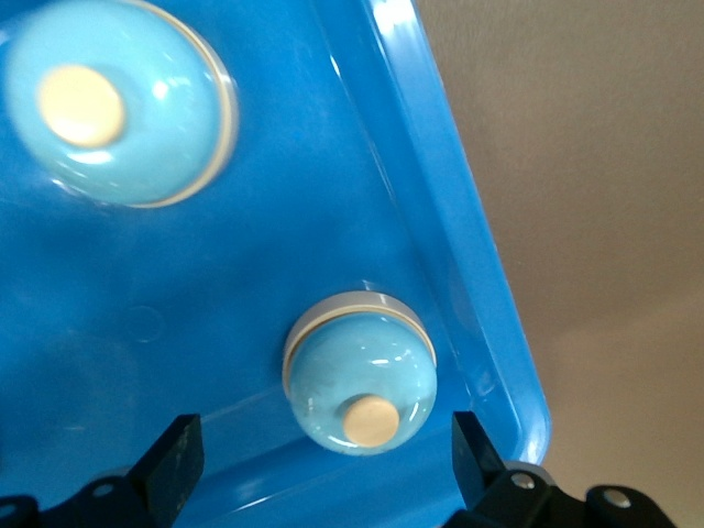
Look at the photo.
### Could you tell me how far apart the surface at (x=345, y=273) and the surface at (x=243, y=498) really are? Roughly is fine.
123 millimetres

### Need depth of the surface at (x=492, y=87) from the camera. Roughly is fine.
155 millimetres

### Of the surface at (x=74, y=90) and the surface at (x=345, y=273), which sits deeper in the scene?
the surface at (x=345, y=273)

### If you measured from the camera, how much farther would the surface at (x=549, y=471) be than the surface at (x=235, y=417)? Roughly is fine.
31 millimetres

